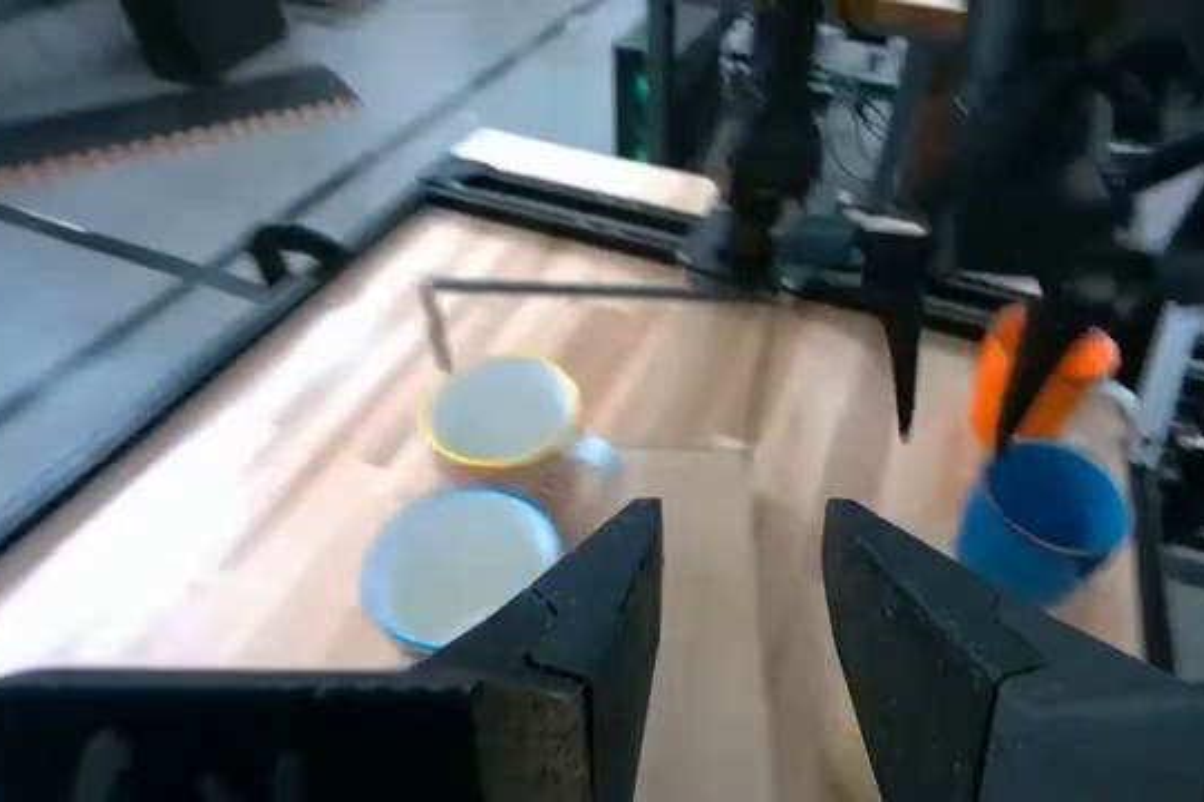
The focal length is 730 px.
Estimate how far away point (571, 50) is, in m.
3.58
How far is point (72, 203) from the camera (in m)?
2.36
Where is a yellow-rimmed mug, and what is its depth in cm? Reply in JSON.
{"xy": [507, 435], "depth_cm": 38.0}
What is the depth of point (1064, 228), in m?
0.28
